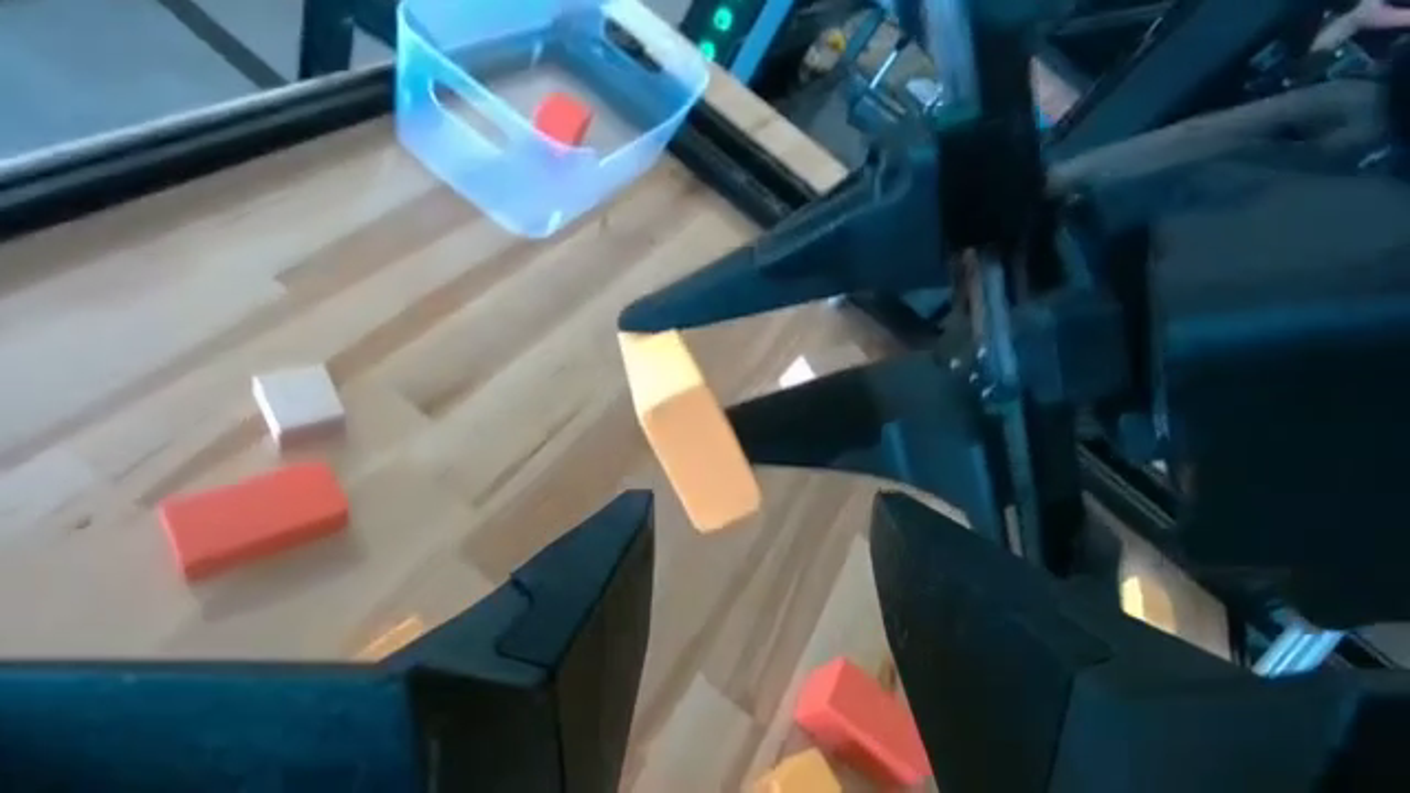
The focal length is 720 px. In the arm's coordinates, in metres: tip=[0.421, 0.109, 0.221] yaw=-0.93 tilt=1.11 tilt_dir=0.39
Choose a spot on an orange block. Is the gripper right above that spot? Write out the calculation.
Orange block: pixel (232, 525)
Going straight down, the gripper lands: below the picture
Error right in the picture ≈ -0.114 m
Error up in the picture ≈ 0.088 m
Picture right, in the arm's axes = (cos(yaw), sin(yaw)) = (cos(-0.93), sin(-0.93)) = (0.598, -0.802)
Picture up, in the arm's axes = (-sin(yaw), cos(yaw)) = (0.802, 0.598)
Move = error right * picture right + error up * picture up = -0.114 * (0.598, -0.802) + 0.088 * (0.802, 0.598) = (0.002, 0.144) m
Goal = tip + move = (0.421, 0.109) + (0.002, 0.144) = (0.423, 0.253) m
Distance to move = sqrt(0.002^2 + 0.144^2) = 0.144 m
Lined up (within 0.02 m)? 0.144 >= 0.02, so no
